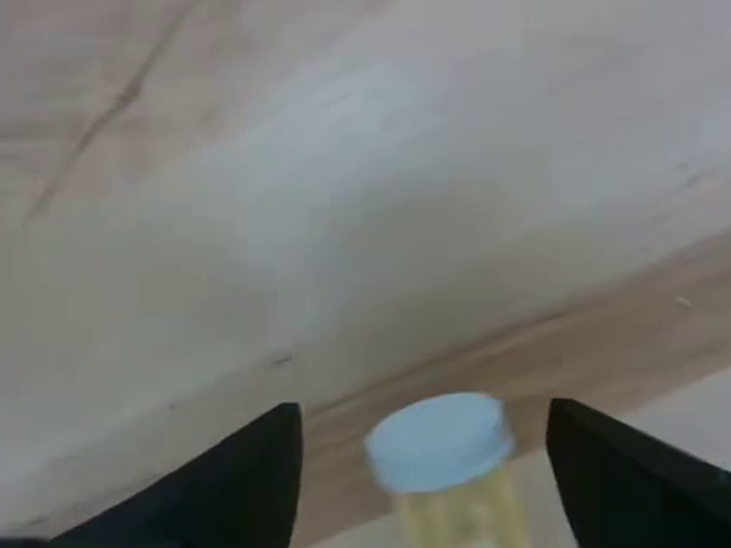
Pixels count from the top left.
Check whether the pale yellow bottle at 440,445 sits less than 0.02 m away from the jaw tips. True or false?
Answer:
true
